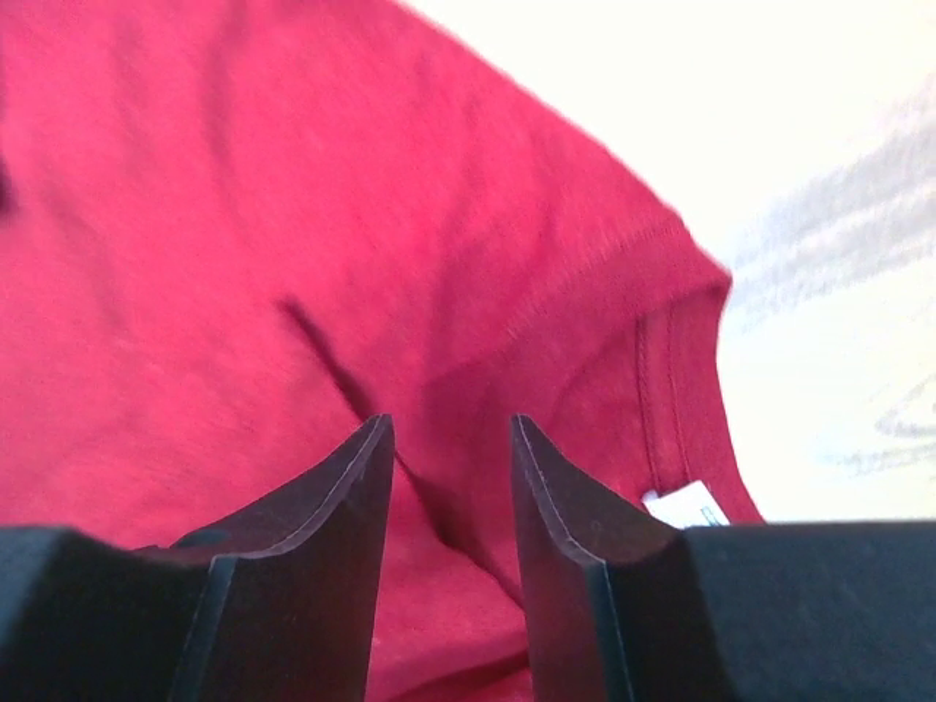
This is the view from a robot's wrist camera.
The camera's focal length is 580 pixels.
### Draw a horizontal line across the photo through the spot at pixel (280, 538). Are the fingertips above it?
yes

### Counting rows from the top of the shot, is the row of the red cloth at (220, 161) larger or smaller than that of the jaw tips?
smaller

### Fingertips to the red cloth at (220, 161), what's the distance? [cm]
10.5 cm

